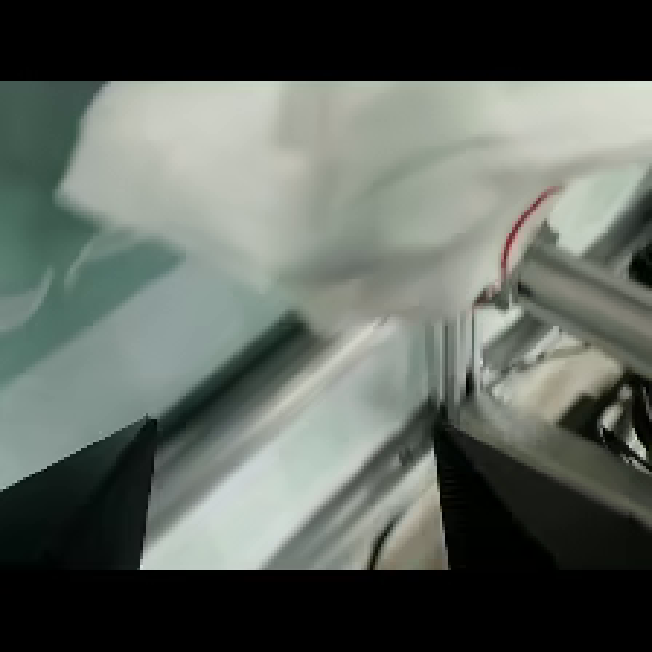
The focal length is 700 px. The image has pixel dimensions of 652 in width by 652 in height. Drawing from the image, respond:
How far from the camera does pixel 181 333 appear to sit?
21.7cm

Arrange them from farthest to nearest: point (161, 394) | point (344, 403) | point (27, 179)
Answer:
point (344, 403), point (161, 394), point (27, 179)

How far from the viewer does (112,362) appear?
0.20 meters

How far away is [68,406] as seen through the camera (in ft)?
0.65

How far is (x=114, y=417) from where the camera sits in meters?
0.21

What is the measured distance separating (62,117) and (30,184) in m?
0.02

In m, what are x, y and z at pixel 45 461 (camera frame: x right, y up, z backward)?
(-0.076, -0.036, -0.204)

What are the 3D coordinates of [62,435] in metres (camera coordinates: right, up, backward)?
(-0.070, -0.028, -0.203)

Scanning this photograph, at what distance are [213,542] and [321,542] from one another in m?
0.09

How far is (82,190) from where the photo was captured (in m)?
0.17

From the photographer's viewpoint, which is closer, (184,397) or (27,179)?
(27,179)

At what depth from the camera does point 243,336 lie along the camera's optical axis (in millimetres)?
238

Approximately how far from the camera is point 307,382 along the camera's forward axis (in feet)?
0.91

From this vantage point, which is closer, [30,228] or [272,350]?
[30,228]

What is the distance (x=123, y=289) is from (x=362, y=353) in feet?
0.42

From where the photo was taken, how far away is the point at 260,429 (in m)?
0.27

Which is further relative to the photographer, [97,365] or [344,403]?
[344,403]

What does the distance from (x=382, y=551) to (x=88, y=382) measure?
0.28m

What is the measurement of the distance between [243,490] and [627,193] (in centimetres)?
28.6

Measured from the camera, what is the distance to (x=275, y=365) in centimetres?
25.8

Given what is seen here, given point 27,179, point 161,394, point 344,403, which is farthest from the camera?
point 344,403

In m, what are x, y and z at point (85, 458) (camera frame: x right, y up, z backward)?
(-0.030, -0.017, -0.096)

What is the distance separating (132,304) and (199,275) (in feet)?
0.07
